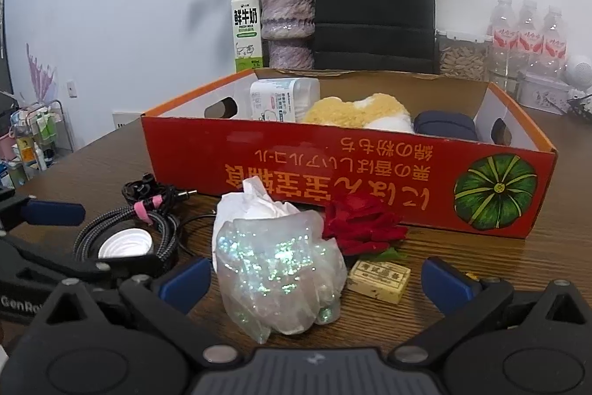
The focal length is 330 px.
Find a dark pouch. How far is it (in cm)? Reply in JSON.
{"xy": [445, 127], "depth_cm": 30.9}
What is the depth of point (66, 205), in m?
0.197
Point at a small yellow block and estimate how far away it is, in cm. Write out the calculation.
Position in the image: (379, 280)
Edge pixels: (372, 298), (384, 261)
Span in pixels = sqrt((384 - 372)^2 + (298 - 261)^2) = 39 px
Physical span ≈ 2.2 cm
Distance from the camera = focal length * physical span / span in pixels = 330 * 2.2 / 39 = 18.6 cm
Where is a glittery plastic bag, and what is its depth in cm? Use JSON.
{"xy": [277, 268], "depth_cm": 12.9}
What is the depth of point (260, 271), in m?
0.128
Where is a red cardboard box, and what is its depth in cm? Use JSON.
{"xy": [299, 159], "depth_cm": 22.6}
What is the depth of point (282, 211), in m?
0.207
